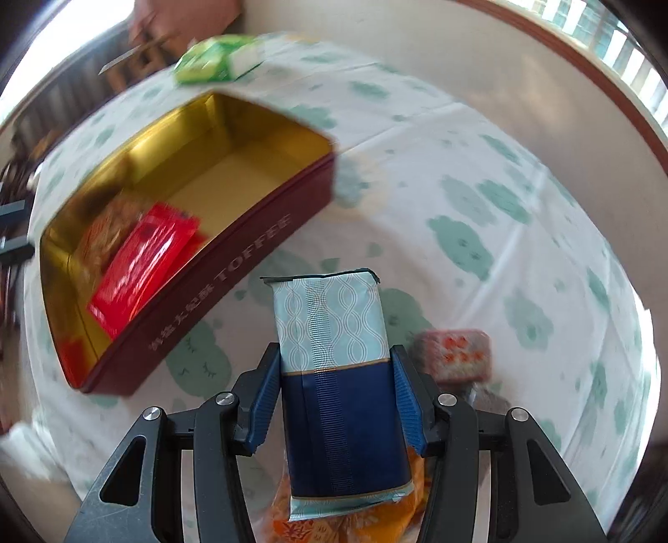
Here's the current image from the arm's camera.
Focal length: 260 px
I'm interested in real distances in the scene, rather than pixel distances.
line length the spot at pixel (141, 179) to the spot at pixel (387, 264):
0.255 m
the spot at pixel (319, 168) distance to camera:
0.148 m
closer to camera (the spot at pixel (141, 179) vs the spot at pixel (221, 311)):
the spot at pixel (221, 311)
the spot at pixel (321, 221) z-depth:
0.187 m
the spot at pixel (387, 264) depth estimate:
0.177 m
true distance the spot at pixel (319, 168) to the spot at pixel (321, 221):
0.047 m
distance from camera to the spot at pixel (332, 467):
0.082 m
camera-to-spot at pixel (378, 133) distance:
0.238 m
